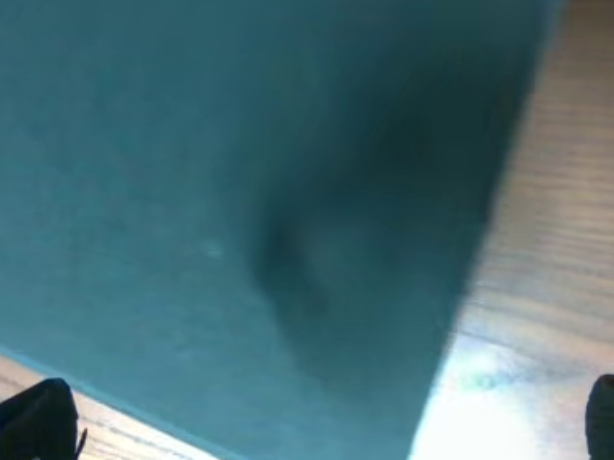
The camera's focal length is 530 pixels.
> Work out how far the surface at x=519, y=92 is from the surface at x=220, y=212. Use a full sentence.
The vector from the surface at x=519, y=92 to the surface at x=220, y=212 has a length of 8.4 centimeters.
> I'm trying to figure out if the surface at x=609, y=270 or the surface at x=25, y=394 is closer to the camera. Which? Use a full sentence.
Of the surface at x=609, y=270 and the surface at x=25, y=394, the one in front from the camera's view is the surface at x=25, y=394.
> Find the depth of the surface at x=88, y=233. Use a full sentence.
The image puts the surface at x=88, y=233 at a depth of 15.6 centimeters.
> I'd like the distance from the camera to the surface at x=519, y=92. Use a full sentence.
The distance between the lens and the surface at x=519, y=92 is 12.9 centimeters.
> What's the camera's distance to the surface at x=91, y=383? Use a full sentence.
Relative to the camera, the surface at x=91, y=383 sits at a depth of 14.7 centimeters.
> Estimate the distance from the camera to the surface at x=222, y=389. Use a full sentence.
Looking through the camera, the surface at x=222, y=389 is about 13.9 centimeters away.
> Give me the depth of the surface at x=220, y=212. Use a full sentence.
The distance between the lens and the surface at x=220, y=212 is 14.6 centimeters.
